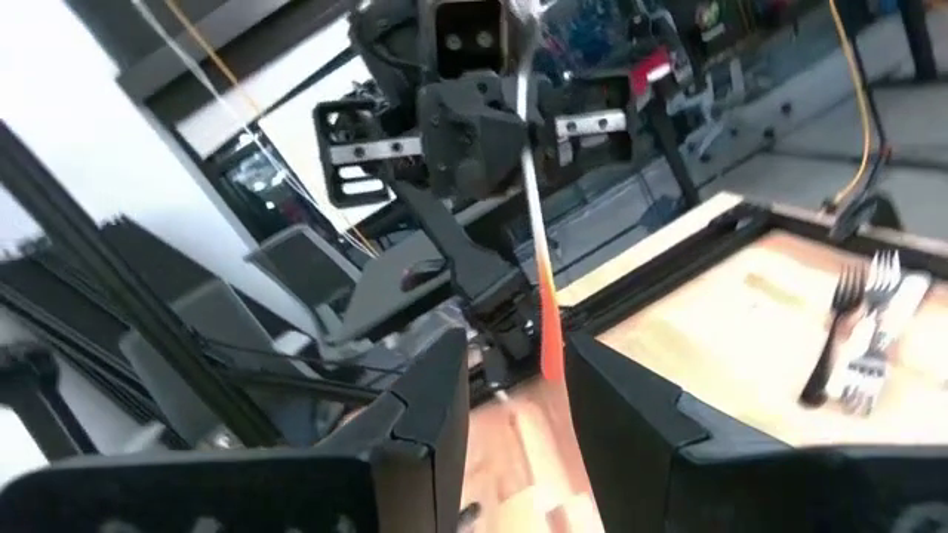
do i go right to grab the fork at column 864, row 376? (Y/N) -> Y
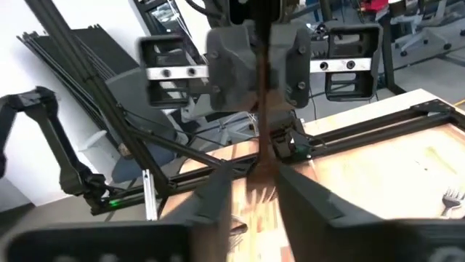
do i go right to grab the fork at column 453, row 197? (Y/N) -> Y
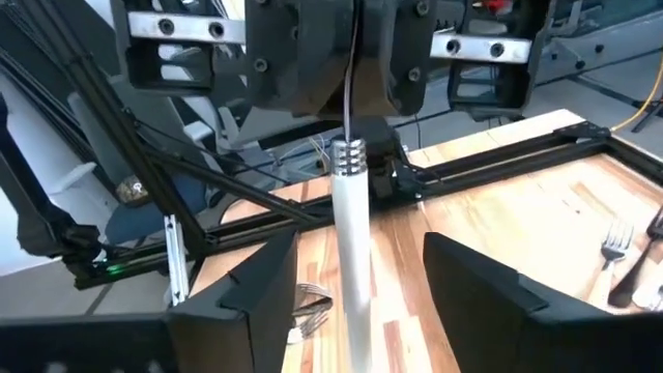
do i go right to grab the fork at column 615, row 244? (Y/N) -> Y
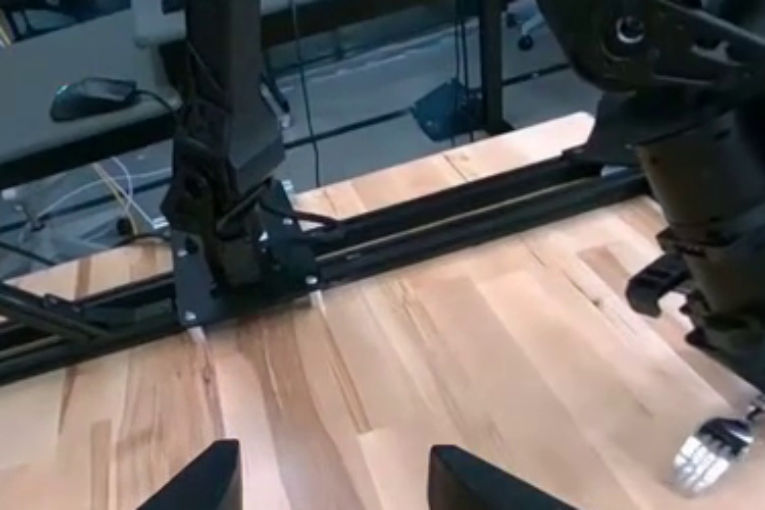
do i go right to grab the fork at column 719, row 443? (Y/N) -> Y
